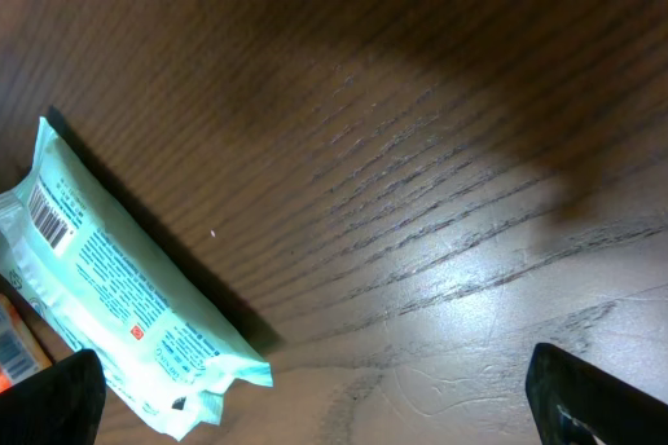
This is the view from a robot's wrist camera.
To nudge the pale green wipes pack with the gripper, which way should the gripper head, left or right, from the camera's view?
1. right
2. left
2. left
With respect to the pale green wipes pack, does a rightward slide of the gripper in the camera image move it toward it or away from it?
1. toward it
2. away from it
2. away from it
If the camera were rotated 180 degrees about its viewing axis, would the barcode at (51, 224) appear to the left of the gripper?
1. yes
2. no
2. no
